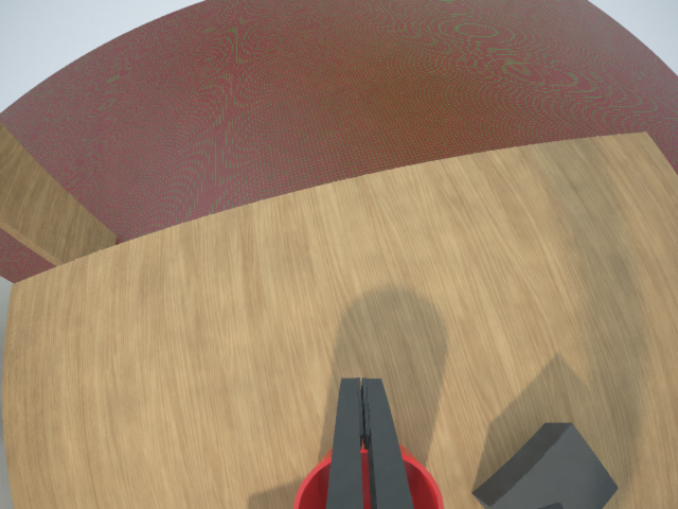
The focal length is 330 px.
For the box at pixel <550, 474> and point <414, 175>, whose distance to the camera is larger? Tell me briefly. Answer: It would be point <414, 175>.
Guess how far point <445, 361> is from the lens. (in cm) Tell me briefly. Answer: 27.2 centimeters or so.
From where this photo was taken, how far away is point <291, 246>? (in cm) Tell me briefly. Answer: I'd say 33.4 centimeters.
Compute the depth of point <394, 213> in camera coordinates. (in cm) Tell me briefly. Answer: Roughly 34.2 centimeters from the viewpoint.
What's the distance from my viewpoint to point <177, 506>? (in cm) Tell me briefly. Answer: Point <177, 506> sits about 22.4 centimeters away.
